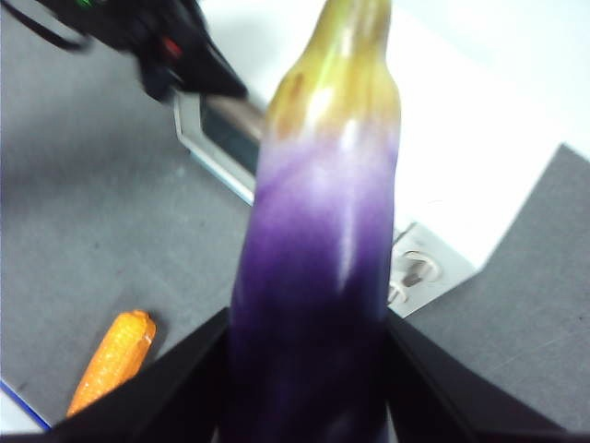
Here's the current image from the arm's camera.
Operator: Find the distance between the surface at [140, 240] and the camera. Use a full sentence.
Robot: In this image, the depth of the surface at [140, 240] is roughly 500 mm.
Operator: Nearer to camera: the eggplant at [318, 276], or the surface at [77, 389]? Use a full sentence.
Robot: Of the eggplant at [318, 276] and the surface at [77, 389], the one in front from the camera's view is the eggplant at [318, 276].
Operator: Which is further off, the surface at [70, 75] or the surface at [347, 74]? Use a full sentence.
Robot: Of the surface at [70, 75] and the surface at [347, 74], the one farther from the camera is the surface at [70, 75].
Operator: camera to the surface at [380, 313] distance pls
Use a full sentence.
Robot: The estimated depth of the surface at [380, 313] from the camera is 94 mm.
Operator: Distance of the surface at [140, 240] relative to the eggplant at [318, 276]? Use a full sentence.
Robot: The eggplant at [318, 276] and the surface at [140, 240] are 460 mm apart.
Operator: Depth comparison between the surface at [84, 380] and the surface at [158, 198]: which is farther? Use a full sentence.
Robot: Of the surface at [84, 380] and the surface at [158, 198], the more distant from the viewpoint is the surface at [158, 198].
